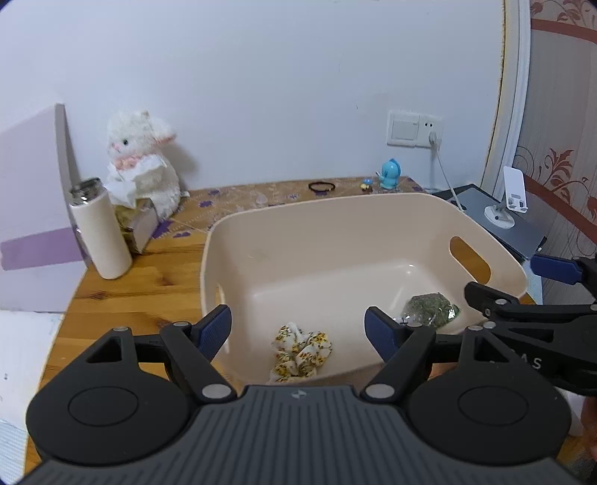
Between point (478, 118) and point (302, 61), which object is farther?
point (478, 118)

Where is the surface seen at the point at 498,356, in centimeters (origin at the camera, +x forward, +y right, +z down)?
(7.0, 6.7, 3.8)

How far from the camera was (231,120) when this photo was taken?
55.5 centimetres

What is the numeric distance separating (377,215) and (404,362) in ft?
0.972

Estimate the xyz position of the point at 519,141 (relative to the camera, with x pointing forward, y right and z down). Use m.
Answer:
(0.634, 0.695, -0.326)

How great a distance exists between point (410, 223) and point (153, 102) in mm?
560

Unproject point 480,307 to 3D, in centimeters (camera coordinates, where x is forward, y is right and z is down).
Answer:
(15.2, 11.8, 4.1)

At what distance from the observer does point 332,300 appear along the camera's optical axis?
1.154 feet

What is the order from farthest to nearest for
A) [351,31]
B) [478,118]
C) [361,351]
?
[478,118] > [351,31] > [361,351]

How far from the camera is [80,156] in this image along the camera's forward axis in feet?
1.643

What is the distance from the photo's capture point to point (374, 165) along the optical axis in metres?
0.688

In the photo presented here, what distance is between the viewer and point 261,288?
1.180 ft

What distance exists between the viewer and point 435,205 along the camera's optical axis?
13.47 inches

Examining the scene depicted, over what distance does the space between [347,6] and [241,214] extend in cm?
53.3

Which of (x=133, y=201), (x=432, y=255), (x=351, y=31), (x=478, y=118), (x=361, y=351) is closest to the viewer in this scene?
(x=361, y=351)

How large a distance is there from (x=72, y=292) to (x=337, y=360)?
724 mm

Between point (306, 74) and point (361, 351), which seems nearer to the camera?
point (361, 351)

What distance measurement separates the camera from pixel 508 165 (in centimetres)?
69.7

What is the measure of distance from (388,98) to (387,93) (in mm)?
12

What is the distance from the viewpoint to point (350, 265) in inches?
15.17

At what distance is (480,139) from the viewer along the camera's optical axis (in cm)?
69.1

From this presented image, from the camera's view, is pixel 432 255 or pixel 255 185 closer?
pixel 432 255

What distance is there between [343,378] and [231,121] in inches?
22.04
